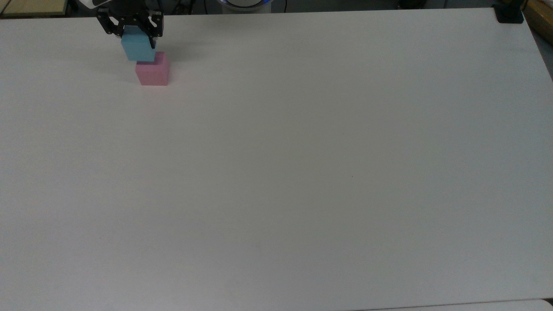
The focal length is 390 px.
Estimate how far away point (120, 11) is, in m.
0.776
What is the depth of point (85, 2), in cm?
69.9
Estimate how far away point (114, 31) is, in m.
0.867
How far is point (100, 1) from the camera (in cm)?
71.5
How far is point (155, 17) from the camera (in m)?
0.834
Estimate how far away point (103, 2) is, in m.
0.721
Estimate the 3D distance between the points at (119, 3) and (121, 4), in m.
0.004
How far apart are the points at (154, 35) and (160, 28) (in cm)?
3.6
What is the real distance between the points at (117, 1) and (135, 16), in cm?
6.9
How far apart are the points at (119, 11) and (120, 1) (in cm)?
2.6
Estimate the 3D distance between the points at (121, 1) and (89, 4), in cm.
6.8
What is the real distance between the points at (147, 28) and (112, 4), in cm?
10.2
